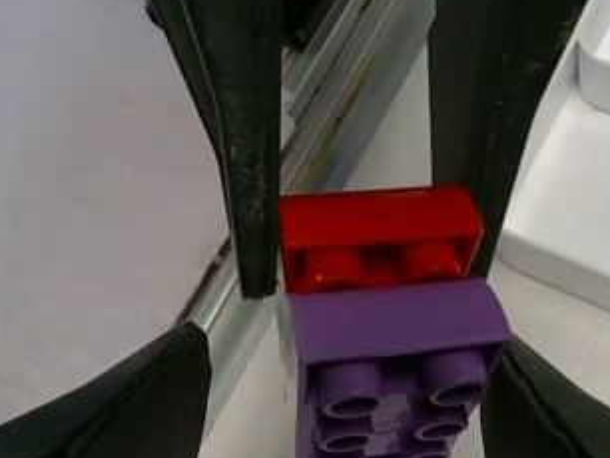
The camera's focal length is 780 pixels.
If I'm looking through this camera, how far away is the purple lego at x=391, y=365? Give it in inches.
4.6 inches

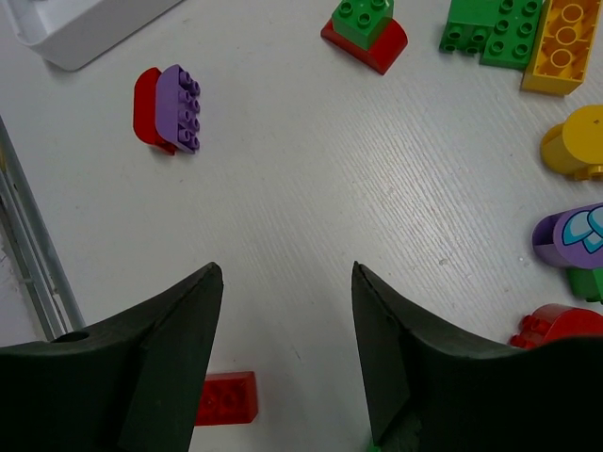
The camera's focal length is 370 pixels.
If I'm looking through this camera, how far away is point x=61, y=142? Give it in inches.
13.3 inches

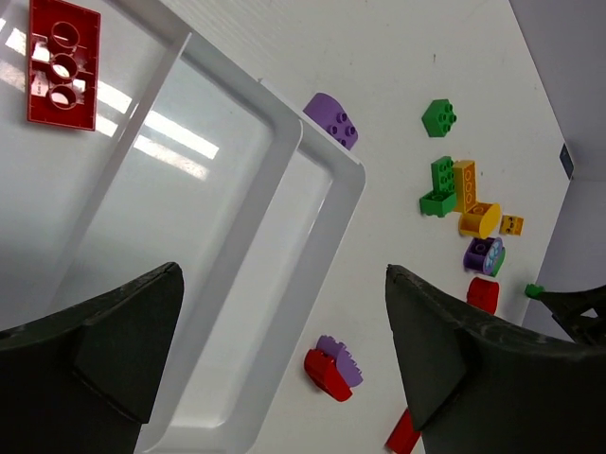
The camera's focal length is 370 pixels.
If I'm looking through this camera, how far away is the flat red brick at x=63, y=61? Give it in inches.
7.8 inches

